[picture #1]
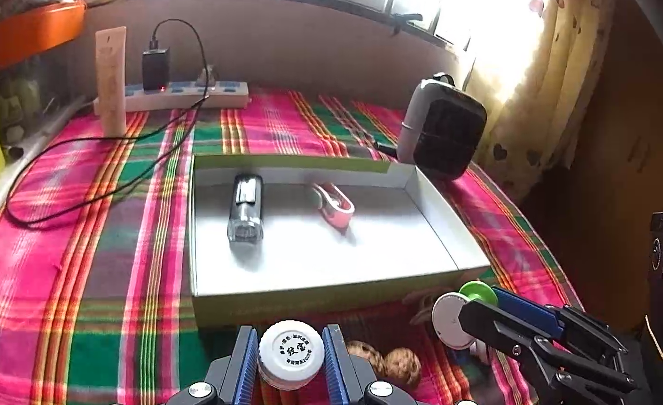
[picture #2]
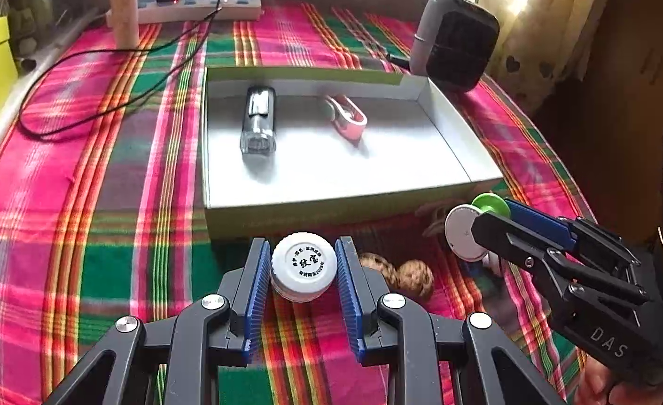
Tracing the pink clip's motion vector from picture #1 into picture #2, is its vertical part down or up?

Up

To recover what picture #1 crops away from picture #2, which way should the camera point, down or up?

Down

